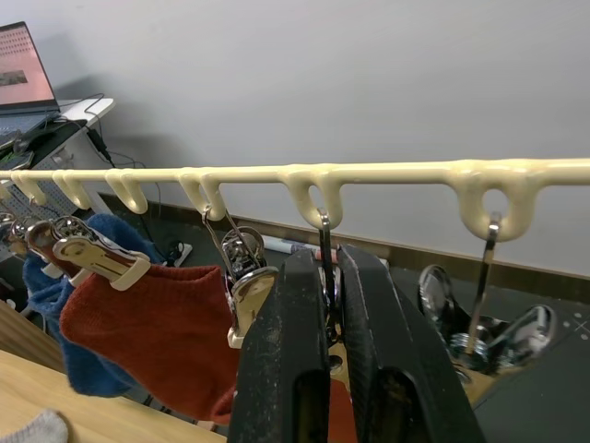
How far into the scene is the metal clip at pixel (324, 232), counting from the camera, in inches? 4 inches
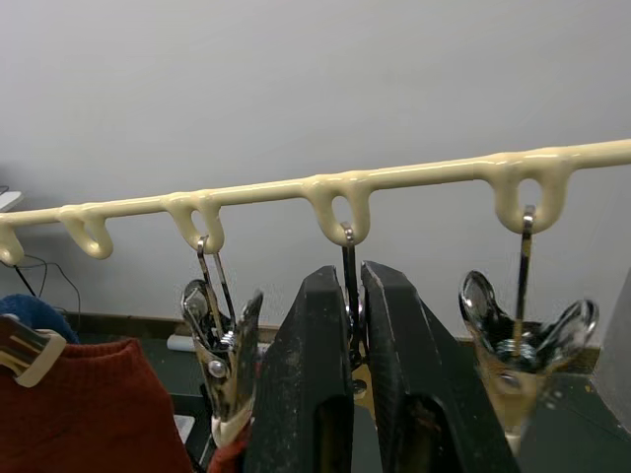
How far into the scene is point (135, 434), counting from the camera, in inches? 8 inches
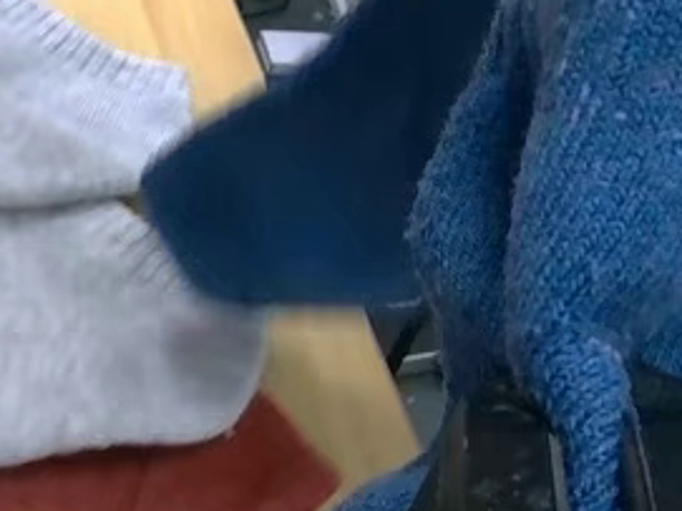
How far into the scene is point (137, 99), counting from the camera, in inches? 13 inches
